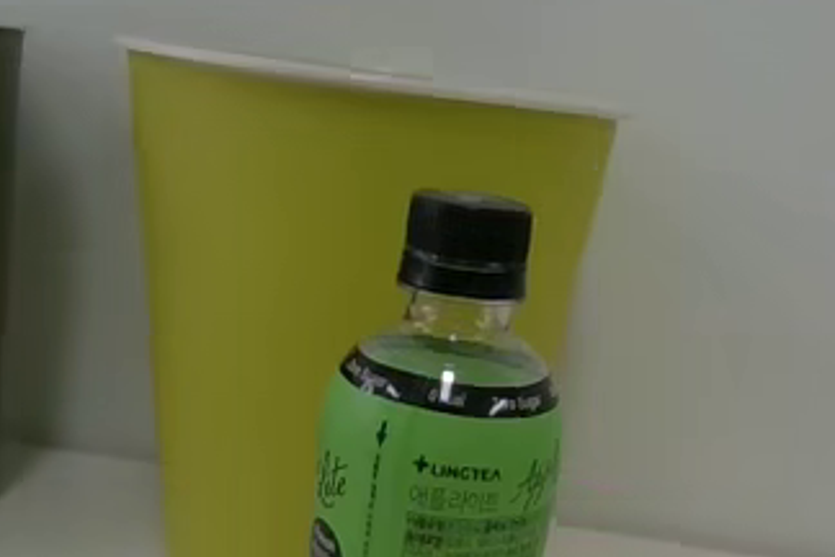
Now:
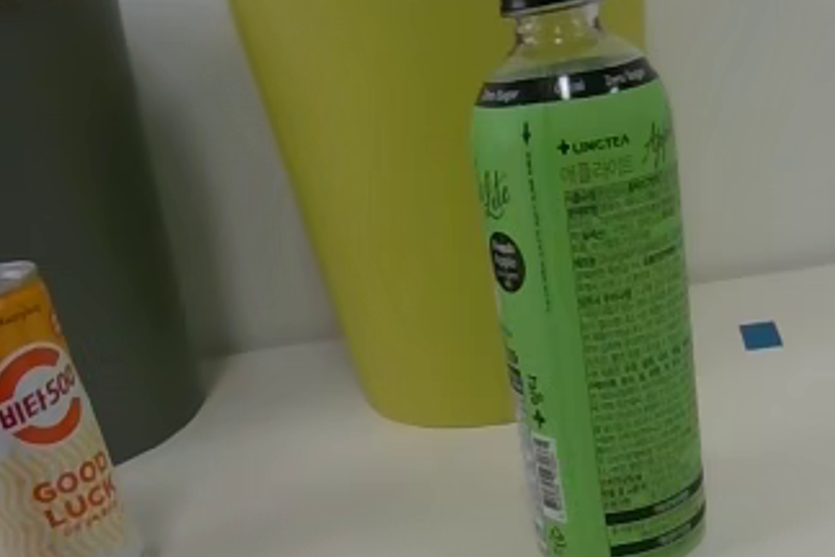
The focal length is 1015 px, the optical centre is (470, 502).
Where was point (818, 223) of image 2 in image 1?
[702, 504]
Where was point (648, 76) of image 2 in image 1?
[544, 404]
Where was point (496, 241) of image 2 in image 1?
[318, 527]
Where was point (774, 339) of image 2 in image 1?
out of view
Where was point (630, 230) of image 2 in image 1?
out of view
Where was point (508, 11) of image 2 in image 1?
[406, 282]
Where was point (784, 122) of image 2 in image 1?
[695, 397]
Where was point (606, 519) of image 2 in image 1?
out of view
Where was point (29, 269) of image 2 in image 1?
out of view
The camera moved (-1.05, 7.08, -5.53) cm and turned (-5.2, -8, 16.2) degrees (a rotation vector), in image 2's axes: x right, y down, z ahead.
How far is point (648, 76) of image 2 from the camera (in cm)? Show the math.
Match in image 1: (544, 404)
Lens distortion: small
With the camera's turn undone = (544, 404) rotated by (5.2, 8, -16.2) degrees = (644, 271)
Shift in y = 271 - 76 = 195 px
Pixels from centre = 271 - 502 = -231 px
Depth = (focal length * move down - pixels from centre * move ahead) / shift = (1015 * 7.08 - (-231) * (-5.53)) / 195 = (7186.2 - 1277.43) / 195 = 5908.77 / 195 = 30.3 cm
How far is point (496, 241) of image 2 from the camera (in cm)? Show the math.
Match in image 1: (318, 527)
Lens distortion: small
With the camera's turn undone = (318, 527) rotated by (5.2, 8, -16.2) degrees = (459, 457)
Shift in y = 457 - 241 = 216 px
Pixels from centre = 457 - 502 = -45 px
Depth = (focal length * move down - pixels from centre * move ahead) / shift = (1015 * 7.08 - (-45) * (-5.53)) / 216 = (7186.2 - 248.85) / 216 = 6937.35 / 216 = 32.1 cm
